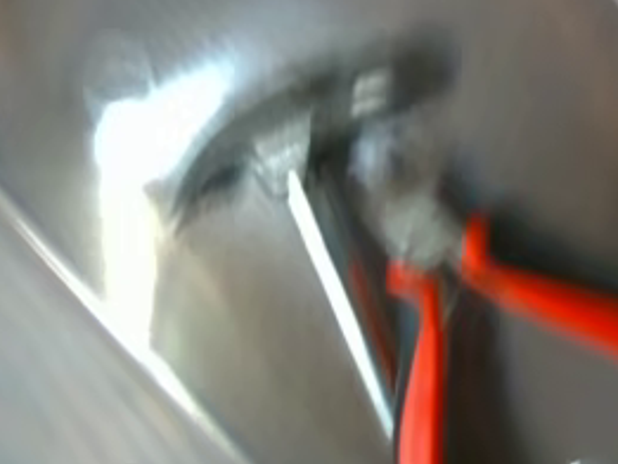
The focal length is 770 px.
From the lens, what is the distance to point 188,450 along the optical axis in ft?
0.756

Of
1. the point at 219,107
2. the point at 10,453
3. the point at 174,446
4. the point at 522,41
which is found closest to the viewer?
the point at 522,41

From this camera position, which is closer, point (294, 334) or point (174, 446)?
point (294, 334)

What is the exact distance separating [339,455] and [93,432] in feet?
0.261

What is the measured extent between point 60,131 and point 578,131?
0.135 m

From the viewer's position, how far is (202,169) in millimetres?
204

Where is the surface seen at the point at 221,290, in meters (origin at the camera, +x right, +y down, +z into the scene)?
(-0.023, 0.016, 0.212)

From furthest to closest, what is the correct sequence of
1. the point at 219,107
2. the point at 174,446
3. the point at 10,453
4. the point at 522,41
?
1. the point at 10,453
2. the point at 174,446
3. the point at 219,107
4. the point at 522,41

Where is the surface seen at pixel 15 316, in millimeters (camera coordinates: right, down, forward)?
(-87, 26, 237)

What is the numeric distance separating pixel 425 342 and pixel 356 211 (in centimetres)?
3.7

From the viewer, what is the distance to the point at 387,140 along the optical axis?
18.7 centimetres

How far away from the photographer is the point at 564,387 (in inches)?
7.43

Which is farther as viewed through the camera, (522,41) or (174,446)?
(174,446)

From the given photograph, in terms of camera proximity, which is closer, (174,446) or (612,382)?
(612,382)

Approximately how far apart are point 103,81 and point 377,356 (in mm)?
100

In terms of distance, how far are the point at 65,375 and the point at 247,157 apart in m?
0.094

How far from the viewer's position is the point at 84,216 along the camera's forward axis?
0.220 meters

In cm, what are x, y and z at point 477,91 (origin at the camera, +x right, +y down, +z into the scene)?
(3.9, -3.2, 17.8)

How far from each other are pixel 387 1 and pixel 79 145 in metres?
0.092

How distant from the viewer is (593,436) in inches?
7.48

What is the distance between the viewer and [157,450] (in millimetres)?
234

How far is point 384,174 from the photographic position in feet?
0.620

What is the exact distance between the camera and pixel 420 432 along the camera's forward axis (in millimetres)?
177
